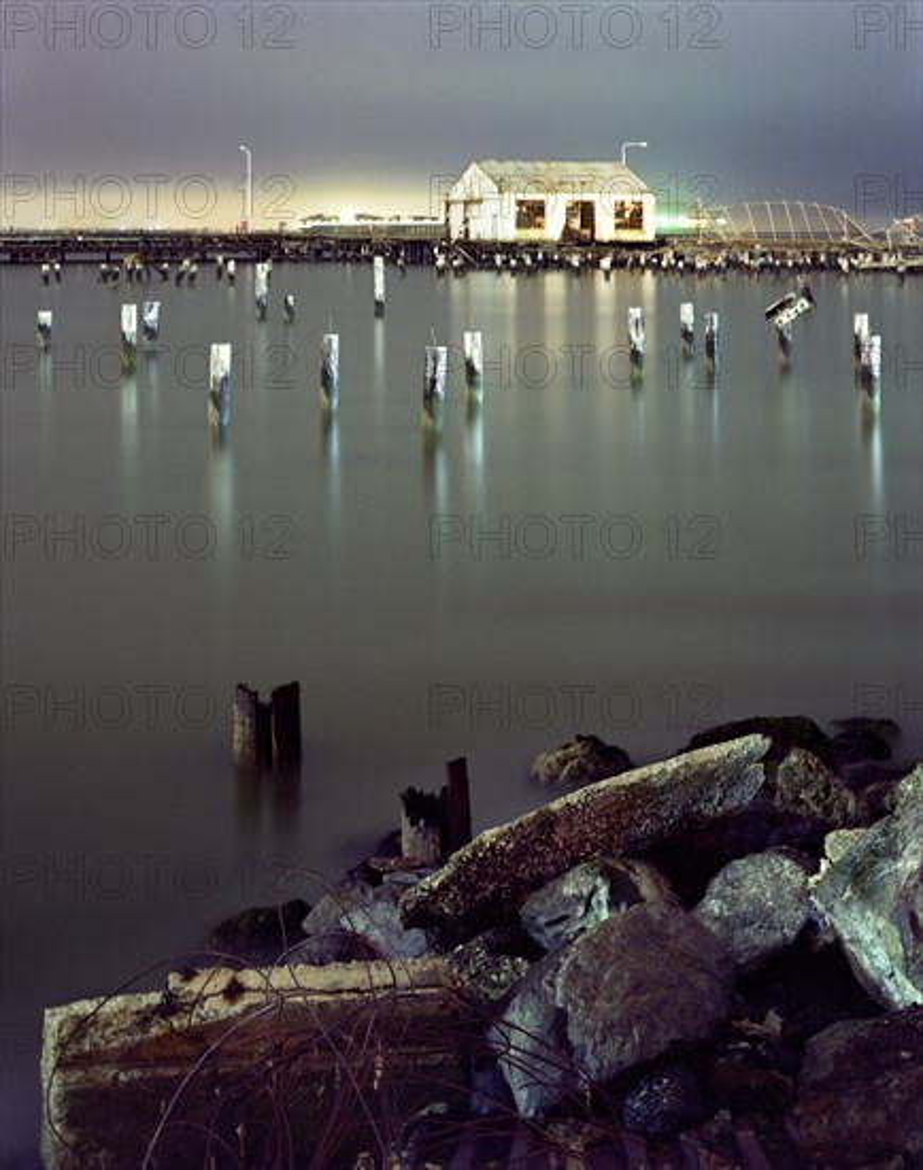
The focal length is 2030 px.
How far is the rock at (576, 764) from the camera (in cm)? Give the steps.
Endpoints: (531, 779), (622, 748)
Actual span ≈ 31.7 cm
Apparent span = √((622 − 531)² + (779 − 748)²) = 96 px
Distance = focal length × actual span / apparent span = 2030 × 31.7 / 96 = 670.3 cm
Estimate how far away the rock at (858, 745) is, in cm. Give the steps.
Endpoints: (833, 750), (890, 744)
Actual span ≈ 19.5 cm
Apparent span = √((890 − 833)² + (750 − 744)²) = 57 px
Distance = focal length × actual span / apparent span = 2030 × 19.5 / 57 = 694.5 cm
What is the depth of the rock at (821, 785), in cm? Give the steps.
Endpoints: (775, 778), (858, 807)
Actual span ≈ 22.2 cm
Apparent span = √((858 − 775)² + (807 − 778)²) = 88 px
Distance = focal length × actual span / apparent span = 2030 × 22.2 / 88 = 512.1 cm
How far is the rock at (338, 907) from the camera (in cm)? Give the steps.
Endpoints: (304, 931), (369, 876)
Actual span ≈ 21.7 cm
Apparent span = √((369 − 304)² + (931 − 876)²) = 85 px
Distance = focal length × actual span / apparent span = 2030 × 21.7 / 85 = 518.2 cm
